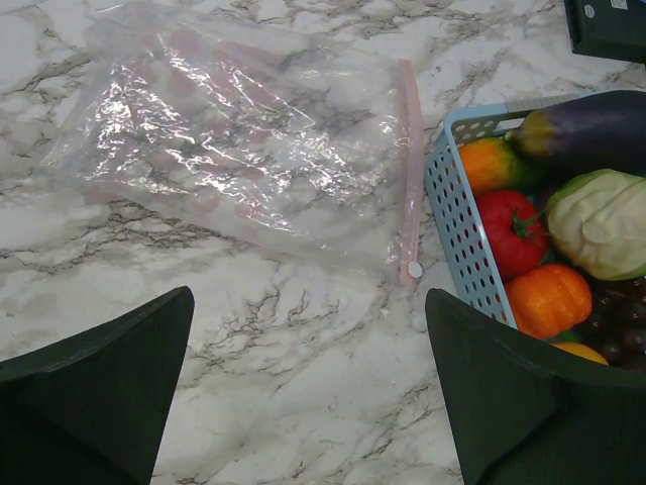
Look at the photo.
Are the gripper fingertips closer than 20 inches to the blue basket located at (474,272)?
yes
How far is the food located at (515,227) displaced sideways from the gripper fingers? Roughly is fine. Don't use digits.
right: seven inches
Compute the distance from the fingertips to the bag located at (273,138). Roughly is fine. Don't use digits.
eleven inches
